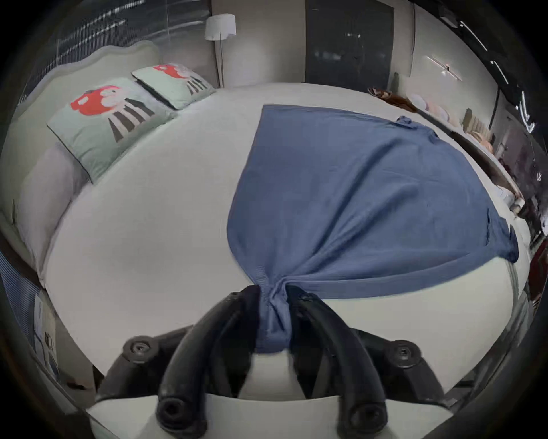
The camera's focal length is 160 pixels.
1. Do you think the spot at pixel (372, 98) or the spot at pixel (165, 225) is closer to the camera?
Closer: the spot at pixel (165, 225)
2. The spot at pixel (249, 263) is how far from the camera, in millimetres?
Depth: 150 millimetres.
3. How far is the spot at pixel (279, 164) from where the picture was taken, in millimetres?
215 millimetres.
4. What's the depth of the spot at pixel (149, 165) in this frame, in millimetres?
Close to 240 millimetres.
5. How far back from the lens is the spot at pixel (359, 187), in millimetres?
Maybe 207 millimetres.
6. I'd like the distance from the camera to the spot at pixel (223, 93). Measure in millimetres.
Estimated at 707 millimetres.
